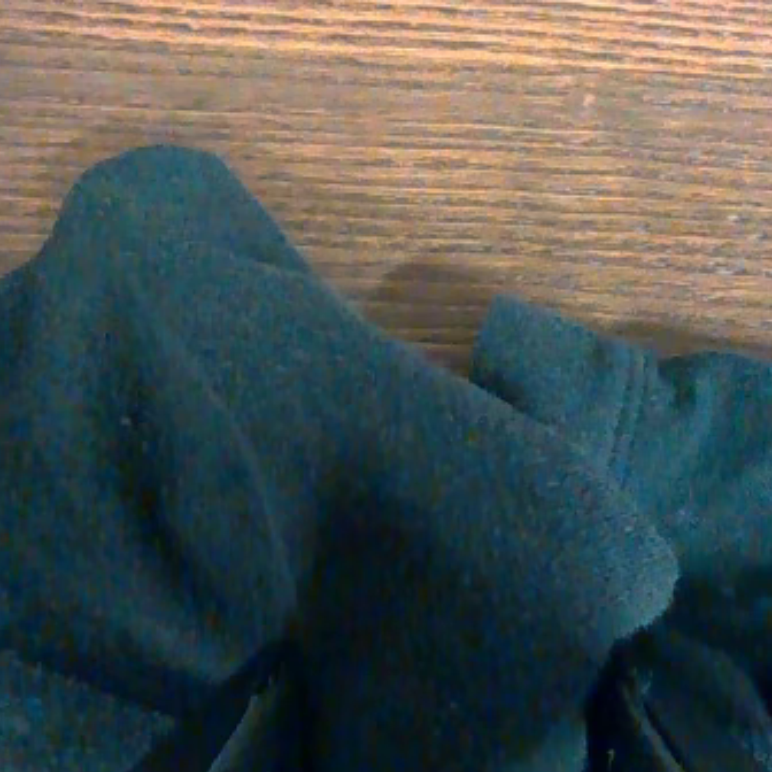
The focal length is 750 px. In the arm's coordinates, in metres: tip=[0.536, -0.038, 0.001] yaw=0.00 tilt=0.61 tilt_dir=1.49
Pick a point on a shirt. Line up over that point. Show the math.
Shirt: pixel (403, 529)
Spot straight below the gripper: (447, 680)
Gap right in the picture: about -0.006 m
Gap up in the picture: about 0.019 m
Picture right, in the arm's axes = (cos(yaw), sin(yaw)) = (cos(0.00), sin(0.00)) = (1.000, 0.000)
Picture up, in the arm's axes = (-sin(yaw), cos(yaw)) = (0.000, 1.000)
Move = gap right * picture right + gap up * picture up = -0.006 * (1.000, 0.000) + 0.019 * (0.000, 1.000) = (-0.006, 0.019) m
Target = tip + move = (0.536, -0.038) + (-0.006, 0.019) = (0.530, -0.019) m
Distance to move = sqrt((-0.006)^2 + 0.019^2) = 0.01992 m
Already lined up (within 0.02 m)? 0.01992 < 0.02, so yes
